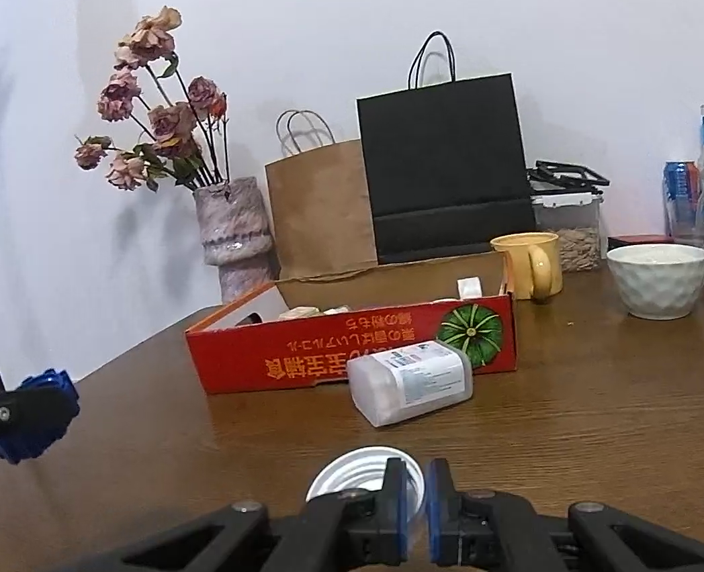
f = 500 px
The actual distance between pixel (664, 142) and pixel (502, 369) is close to 61.2 cm.
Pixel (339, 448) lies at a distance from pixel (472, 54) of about 72.8 cm.
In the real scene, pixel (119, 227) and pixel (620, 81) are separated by 111.0 cm, point to point.
